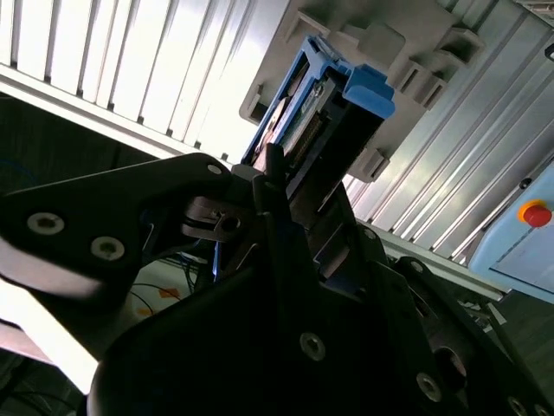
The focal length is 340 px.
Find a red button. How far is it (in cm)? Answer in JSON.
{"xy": [537, 216], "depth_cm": 44.1}
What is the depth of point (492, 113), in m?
0.43
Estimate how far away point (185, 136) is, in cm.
46.1
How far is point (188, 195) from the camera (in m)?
0.10
